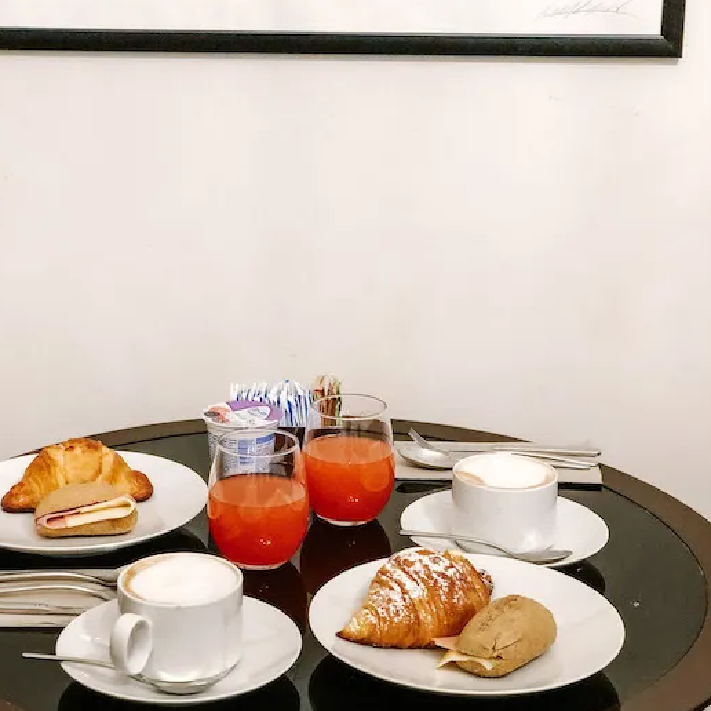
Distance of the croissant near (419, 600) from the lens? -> 1.13 m
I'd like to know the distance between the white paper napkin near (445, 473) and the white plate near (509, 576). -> 0.24 m
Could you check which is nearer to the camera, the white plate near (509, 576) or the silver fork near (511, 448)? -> the white plate
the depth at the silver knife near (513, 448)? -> 1.47 m
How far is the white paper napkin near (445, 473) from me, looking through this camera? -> 1.44 m
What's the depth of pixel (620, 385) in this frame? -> 1.83 m
